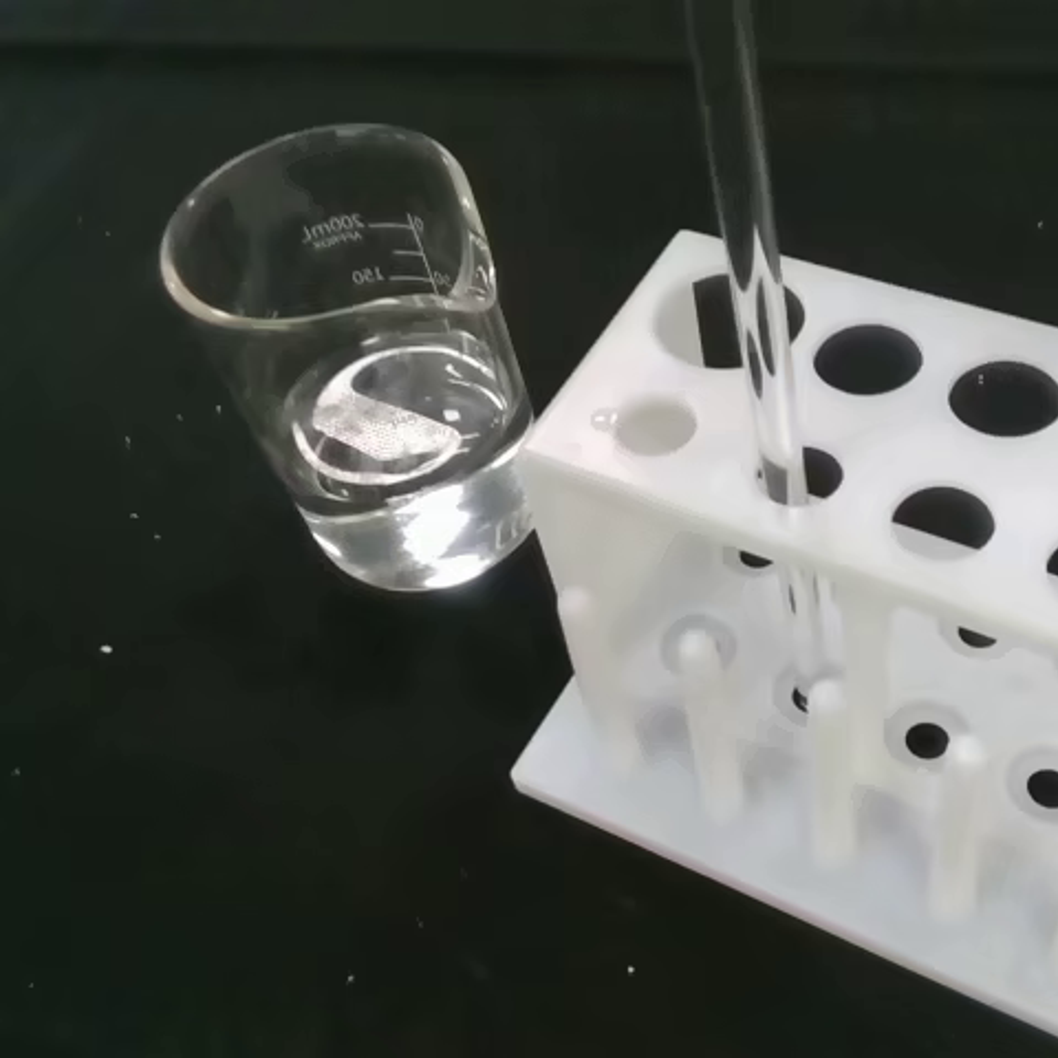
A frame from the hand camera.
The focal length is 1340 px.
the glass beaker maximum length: 11.3 centimeters
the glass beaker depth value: 33.9 centimeters
